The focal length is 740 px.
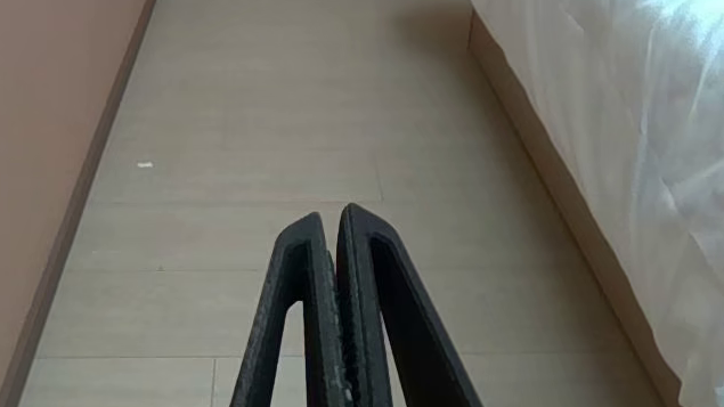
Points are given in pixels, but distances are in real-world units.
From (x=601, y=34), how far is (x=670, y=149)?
0.556 ft

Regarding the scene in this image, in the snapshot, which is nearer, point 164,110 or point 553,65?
point 553,65

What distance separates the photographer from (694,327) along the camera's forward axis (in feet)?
1.860

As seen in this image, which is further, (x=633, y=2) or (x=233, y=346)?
(x=233, y=346)

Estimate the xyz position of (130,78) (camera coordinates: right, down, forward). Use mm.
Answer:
(-461, -249, 1435)

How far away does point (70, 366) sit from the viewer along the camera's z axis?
0.868 metres

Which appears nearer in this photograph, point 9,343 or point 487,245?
point 9,343

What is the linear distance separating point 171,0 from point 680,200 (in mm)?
1411

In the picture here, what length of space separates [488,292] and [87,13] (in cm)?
75.2

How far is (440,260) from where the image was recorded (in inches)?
43.00

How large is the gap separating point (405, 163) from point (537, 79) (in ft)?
1.291

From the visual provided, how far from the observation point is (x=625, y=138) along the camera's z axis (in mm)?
680

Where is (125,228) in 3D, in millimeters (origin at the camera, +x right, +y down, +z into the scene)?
(-360, 38, 1085)

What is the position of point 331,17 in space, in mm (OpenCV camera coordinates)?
(-74, -418, 1705)

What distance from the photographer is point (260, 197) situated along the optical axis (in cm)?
117.4

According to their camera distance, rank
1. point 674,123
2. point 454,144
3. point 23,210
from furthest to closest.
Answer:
point 454,144, point 23,210, point 674,123

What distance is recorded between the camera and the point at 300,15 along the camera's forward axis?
1.705 m

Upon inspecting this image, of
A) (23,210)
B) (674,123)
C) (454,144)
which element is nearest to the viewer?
(674,123)

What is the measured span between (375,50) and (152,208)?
2.194 ft

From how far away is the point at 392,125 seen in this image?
4.490 ft

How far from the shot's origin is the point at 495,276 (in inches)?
42.38

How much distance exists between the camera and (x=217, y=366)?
0.895 meters

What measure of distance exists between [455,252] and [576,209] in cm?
19.5
